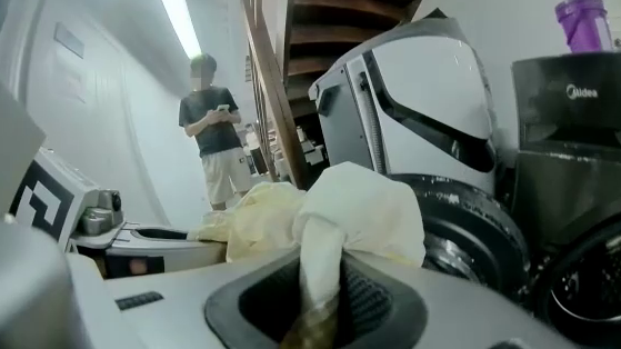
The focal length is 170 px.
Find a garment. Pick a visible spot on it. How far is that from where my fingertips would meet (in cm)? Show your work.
Where the fingertips would meet: at (305, 249), depth ≈ 10.7 cm
Garment: at (223, 168), depth ≈ 122.2 cm
Forward = object depth - fingertip depth = 122.2 - 10.7 = 111.5 cm
Right of the fingertips ≈ -72.1 cm
Down from the fingertips ≈ -7.6 cm
Distance = √(forward² + right² + down²) = √(111.5² + (-72.1)² + (-7.6)²) = 133.0 cm
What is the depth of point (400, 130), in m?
0.469
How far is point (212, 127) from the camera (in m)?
1.174
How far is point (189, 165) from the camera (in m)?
2.250
